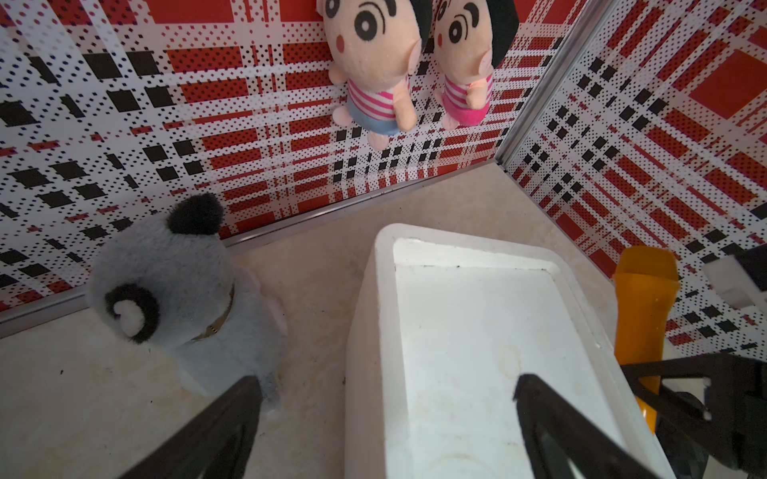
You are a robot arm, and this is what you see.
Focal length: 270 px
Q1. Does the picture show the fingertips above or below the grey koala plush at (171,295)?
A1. Below.

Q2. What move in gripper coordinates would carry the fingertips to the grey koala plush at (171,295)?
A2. Left 7.1 inches, down 2.1 inches and forward 4.6 inches.

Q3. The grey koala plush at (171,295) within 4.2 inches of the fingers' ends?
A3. No.

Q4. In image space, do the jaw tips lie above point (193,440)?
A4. Yes.

